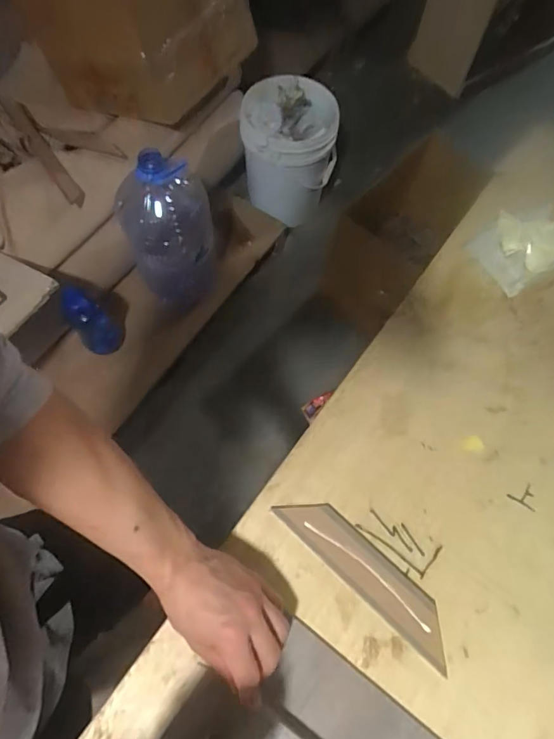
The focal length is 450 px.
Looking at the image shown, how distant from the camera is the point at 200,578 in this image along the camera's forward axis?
1.317ft

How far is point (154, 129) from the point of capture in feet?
4.174

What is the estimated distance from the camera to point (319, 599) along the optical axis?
46.6 centimetres

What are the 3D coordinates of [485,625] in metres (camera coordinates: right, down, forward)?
(0.214, 0.262, 0.466)

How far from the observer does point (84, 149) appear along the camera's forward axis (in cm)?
123.3

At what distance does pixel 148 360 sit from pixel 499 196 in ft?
3.442

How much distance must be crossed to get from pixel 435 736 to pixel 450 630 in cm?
9.0

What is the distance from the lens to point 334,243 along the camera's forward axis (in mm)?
1462

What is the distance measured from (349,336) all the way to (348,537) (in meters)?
1.074

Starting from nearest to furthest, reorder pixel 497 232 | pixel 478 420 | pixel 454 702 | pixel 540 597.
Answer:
1. pixel 454 702
2. pixel 540 597
3. pixel 478 420
4. pixel 497 232

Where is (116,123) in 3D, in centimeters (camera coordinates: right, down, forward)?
(-45.5, -69.9, 129.4)

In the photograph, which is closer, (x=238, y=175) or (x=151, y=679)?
(x=151, y=679)

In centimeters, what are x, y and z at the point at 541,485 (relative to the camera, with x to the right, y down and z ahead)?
(30.7, 13.5, 52.7)

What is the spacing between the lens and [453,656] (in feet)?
1.463

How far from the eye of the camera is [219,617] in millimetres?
379

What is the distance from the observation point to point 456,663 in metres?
0.444

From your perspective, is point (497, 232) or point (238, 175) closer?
point (497, 232)

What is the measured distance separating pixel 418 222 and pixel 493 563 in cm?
114.5

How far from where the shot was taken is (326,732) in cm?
42.2

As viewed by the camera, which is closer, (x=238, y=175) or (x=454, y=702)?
(x=454, y=702)

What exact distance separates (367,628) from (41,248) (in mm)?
1226

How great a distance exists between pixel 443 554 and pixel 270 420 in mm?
1030

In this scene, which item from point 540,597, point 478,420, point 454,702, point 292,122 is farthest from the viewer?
point 292,122
